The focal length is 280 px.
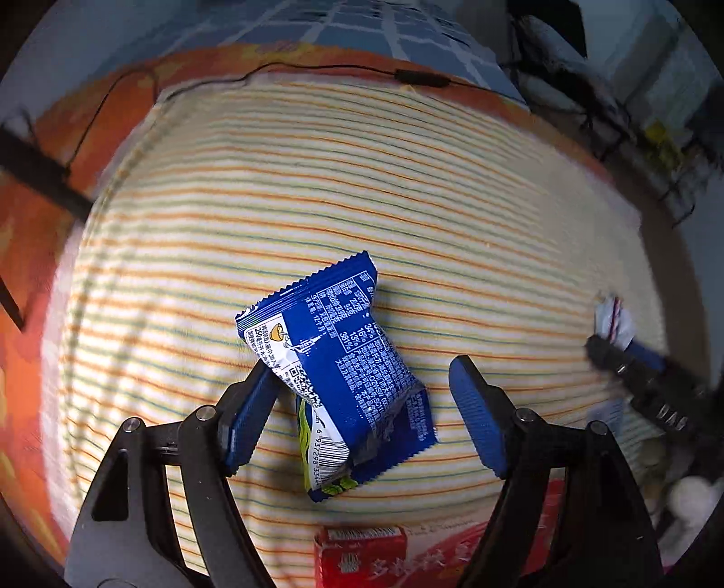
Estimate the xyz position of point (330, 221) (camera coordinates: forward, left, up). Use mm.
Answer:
(140, 17, 33)

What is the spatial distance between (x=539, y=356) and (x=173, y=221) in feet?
0.729

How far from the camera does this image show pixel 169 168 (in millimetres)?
135

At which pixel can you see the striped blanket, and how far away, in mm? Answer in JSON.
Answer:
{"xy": [317, 190], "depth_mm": 145}

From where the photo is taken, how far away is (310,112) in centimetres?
16.6

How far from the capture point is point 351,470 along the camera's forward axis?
9.6 cm

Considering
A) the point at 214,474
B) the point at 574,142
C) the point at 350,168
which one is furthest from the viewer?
the point at 574,142

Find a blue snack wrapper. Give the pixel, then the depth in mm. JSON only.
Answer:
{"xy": [344, 367], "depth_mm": 89}

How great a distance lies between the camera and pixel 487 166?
18.1 cm

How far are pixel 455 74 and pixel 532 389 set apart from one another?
444 mm

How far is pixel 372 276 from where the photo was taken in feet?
0.335

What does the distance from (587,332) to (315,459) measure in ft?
0.644

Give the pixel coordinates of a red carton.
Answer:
(362, 557)

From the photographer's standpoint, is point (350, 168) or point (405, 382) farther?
point (350, 168)

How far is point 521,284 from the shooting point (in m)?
0.153

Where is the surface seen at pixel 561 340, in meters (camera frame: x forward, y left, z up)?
(0.146, -0.129, -0.035)

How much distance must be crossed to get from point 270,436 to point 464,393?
0.262ft

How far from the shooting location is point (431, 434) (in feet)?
0.363

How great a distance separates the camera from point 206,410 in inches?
2.76

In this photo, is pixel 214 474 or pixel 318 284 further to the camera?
pixel 318 284
